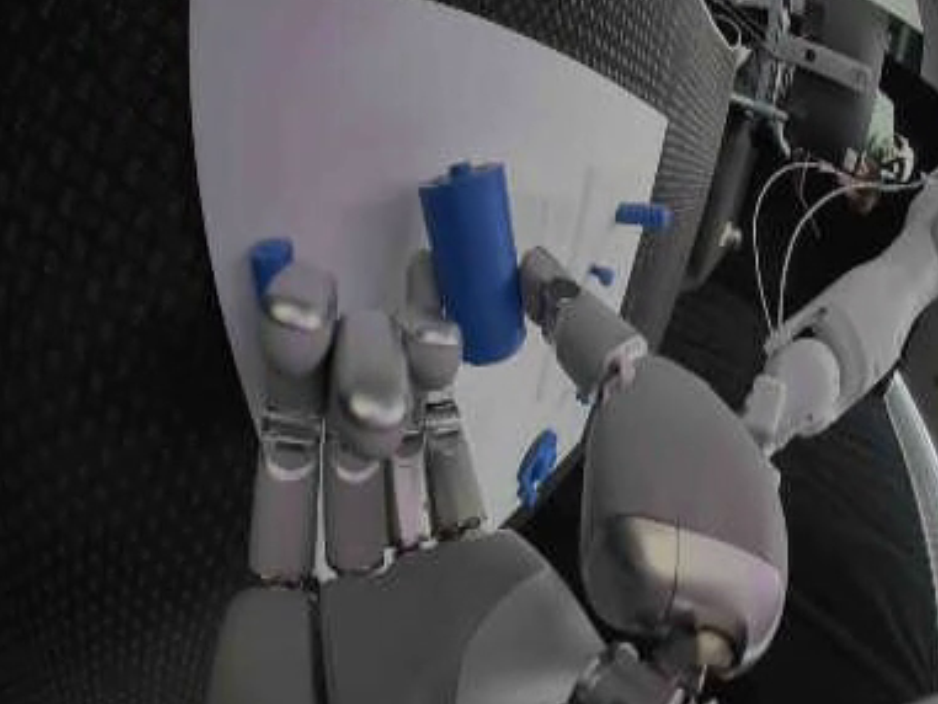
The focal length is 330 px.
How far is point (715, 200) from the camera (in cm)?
119.7
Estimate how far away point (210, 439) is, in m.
0.106
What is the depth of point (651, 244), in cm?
41.0
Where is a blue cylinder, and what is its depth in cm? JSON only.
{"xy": [466, 210], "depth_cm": 11.1}
